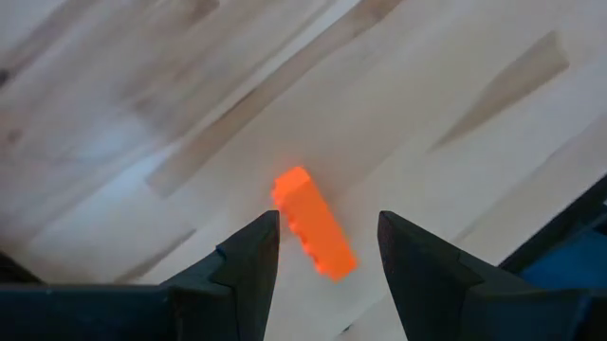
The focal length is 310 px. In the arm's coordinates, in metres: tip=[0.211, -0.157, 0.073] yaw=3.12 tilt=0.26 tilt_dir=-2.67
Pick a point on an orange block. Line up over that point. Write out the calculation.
Orange block: pixel (313, 225)
Going straight down, the gripper lands at: (289, 171)
Gap right in the picture ≈ 0.012 m
Gap up in the picture ≈ -0.032 m
Picture right, in the arm's axes = (cos(yaw), sin(yaw)) = (cos(3.12), sin(3.12)) = (-1.000, 0.022)
Picture up, in the arm's axes = (-sin(yaw), cos(yaw)) = (-0.022, -1.000)
Move = gap right × picture right + gap up × picture up = 0.012 × (-1.000, 0.022) + (-0.032) × (-0.022, -1.000) = (-0.011, 0.032) m
Goal = tip + move = (0.211, -0.157) + (-0.011, 0.032) = (0.200, -0.125) m
Length of the move = √((-0.011)² + 0.032²) = 0.034 m
Already lined up (within 0.02 m)? 0.034 ≥ 0.02, so no
